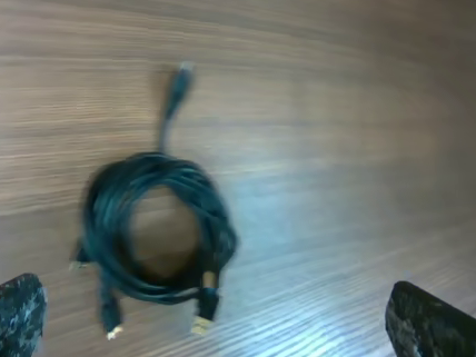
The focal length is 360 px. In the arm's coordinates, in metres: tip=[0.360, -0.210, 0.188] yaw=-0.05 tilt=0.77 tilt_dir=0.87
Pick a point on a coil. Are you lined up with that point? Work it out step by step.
Coil: pixel (155, 229)
Where the gripper would land if lowered straight down: (84, 244)
Offset right in the image ≈ 0.059 m
Offset up in the image ≈ 0.009 m
Image right, in the arm's axes = (cos(yaw), sin(yaw)) = (cos(-0.05), sin(-0.05)) = (0.999, -0.050)
Image up, in the arm's axes = (-sin(yaw), cos(yaw)) = (0.050, 0.999)
Move = offset right × image right + offset up × image up = 0.059 × (0.999, -0.050) + 0.009 × (0.050, 0.999) = (0.059, 0.006) m
Goal = tip + move = (0.360, -0.210) + (0.059, 0.006) = (0.419, -0.204) m
Distance to move = √(0.059² + 0.006²) = 0.059 m
Lined up (within 0.02 m)? 0.059 ≥ 0.02, so no
